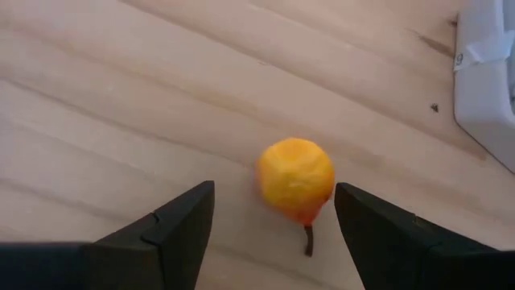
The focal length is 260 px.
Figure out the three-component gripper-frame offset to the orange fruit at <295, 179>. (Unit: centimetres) 0 cm right, 1 cm up, 1 cm back.
